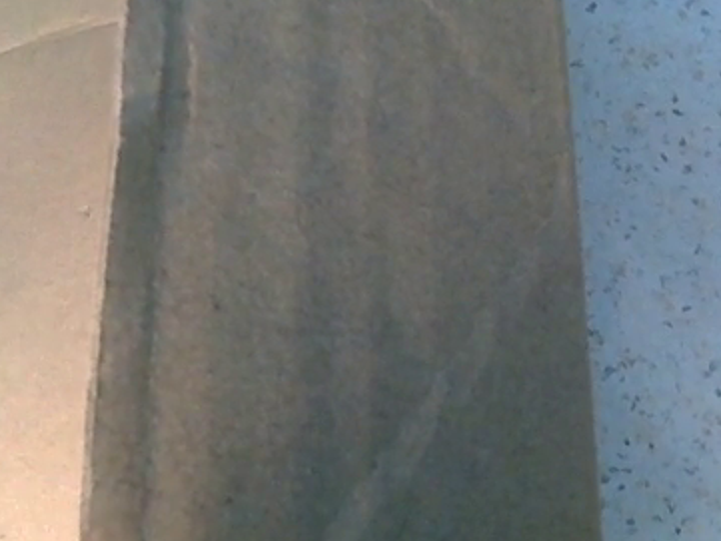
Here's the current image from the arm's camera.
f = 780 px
At what distance from the camera does the point at (x=250, y=452) appear? -> 0.059 metres
The point at (x=224, y=522) and the point at (x=250, y=452): distance? -> 0.005 metres
camera to the point at (x=646, y=66) distance pls -> 0.233 metres
